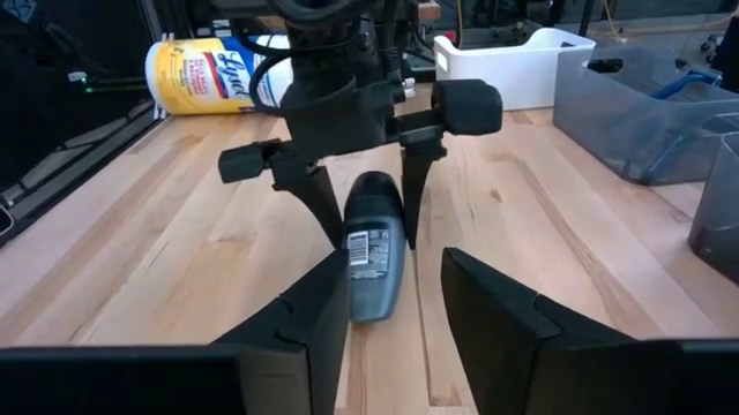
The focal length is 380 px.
How far ahead of your fingertips is the tube seen at [372, 247], counting only the way the gripper faces?
[A] 4.7 inches
[B] 2.6 inches
[C] 1.5 inches
[D] 8.5 inches
Answer:
[A] 4.7 inches
How much left-right adjustment before the fingers are lined up with the tube seen at [372, 247]?
Answer:
left by 0.3 inches
